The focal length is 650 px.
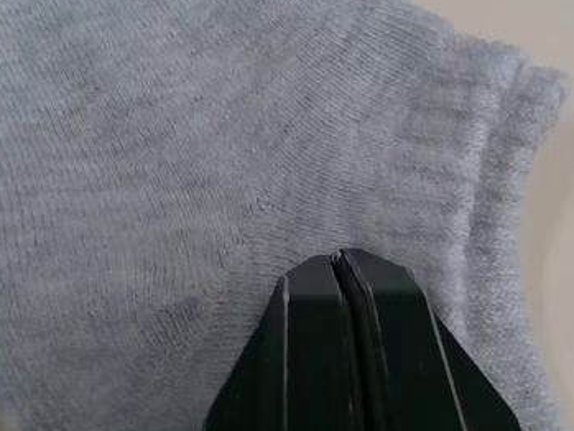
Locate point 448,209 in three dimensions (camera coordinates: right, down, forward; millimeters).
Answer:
(23, -1, 92)

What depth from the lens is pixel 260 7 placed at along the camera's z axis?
11.7 centimetres

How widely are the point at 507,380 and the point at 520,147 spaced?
1.37 inches

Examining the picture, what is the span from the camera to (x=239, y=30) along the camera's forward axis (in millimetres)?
116

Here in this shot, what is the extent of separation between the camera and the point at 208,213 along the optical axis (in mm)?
102

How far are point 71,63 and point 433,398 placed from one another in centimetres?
8.7

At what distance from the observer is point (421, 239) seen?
9.1 centimetres

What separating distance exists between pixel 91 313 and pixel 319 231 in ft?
0.116

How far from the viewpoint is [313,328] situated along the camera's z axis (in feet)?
0.227

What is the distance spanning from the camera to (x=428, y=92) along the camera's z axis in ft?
0.337

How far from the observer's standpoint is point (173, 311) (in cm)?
9.3

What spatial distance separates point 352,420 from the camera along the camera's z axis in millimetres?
59

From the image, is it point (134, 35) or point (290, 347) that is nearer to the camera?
point (290, 347)

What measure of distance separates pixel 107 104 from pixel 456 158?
0.193 feet

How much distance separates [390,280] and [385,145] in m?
0.030

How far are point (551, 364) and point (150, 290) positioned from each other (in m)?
0.063

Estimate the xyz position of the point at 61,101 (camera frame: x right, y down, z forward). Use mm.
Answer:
(-39, -19, 113)

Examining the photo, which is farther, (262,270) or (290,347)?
(262,270)

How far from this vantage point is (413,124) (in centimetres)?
10.0

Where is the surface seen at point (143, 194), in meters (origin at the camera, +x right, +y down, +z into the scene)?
(-0.023, -0.003, 0.104)
